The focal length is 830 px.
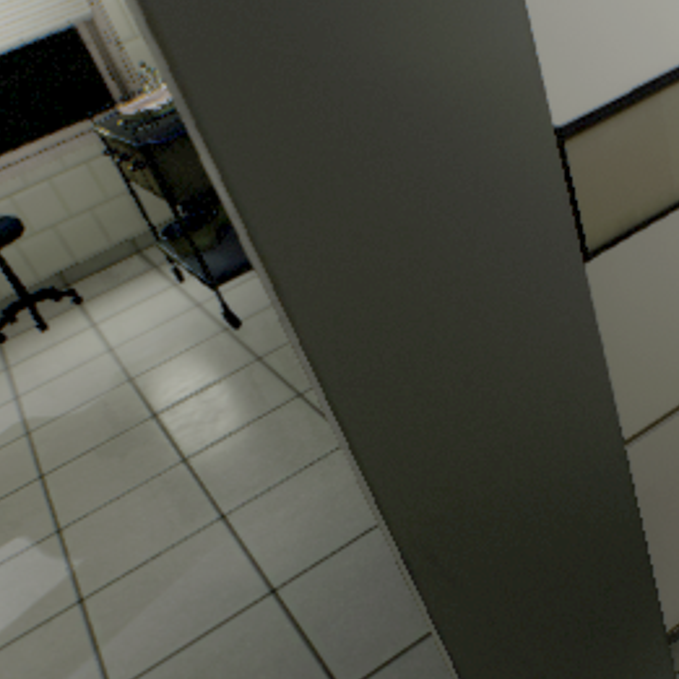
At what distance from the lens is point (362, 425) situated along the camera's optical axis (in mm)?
1059

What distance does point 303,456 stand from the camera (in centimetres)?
294

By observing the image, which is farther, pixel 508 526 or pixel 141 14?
pixel 508 526

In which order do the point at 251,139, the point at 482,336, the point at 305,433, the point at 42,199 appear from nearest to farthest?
the point at 251,139 → the point at 482,336 → the point at 305,433 → the point at 42,199

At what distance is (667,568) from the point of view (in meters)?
1.49

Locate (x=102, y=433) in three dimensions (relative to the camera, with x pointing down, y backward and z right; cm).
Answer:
(43, -373, -98)

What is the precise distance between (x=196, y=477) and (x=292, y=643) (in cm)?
108

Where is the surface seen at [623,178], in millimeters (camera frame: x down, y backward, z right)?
(-216, -1154, 392)

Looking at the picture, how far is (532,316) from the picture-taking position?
1117 mm

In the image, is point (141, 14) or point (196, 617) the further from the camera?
point (196, 617)

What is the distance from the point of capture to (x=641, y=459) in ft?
4.54

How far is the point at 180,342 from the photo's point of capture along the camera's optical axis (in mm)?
4322

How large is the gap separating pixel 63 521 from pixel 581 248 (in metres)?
2.55

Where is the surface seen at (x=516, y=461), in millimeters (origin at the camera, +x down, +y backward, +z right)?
(178, -1172, 257)

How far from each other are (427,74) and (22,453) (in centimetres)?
332

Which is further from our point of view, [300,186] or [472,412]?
[472,412]

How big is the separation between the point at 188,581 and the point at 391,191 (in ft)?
6.15

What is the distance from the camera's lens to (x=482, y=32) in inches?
39.0

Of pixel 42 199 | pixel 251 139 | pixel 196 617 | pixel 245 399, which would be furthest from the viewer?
pixel 42 199

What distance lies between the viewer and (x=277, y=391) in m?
3.46

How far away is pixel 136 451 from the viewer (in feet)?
11.3

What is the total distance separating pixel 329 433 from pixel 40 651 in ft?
3.77

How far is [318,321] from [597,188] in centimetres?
44
